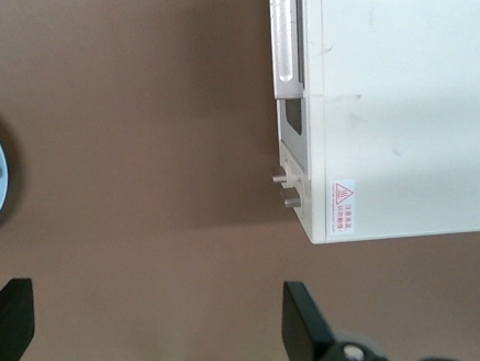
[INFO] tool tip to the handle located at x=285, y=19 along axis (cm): 23.4
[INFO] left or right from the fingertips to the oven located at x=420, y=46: right
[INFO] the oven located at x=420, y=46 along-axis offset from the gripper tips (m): 0.219
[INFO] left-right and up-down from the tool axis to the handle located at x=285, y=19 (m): right by 0.089 / up by 0.127
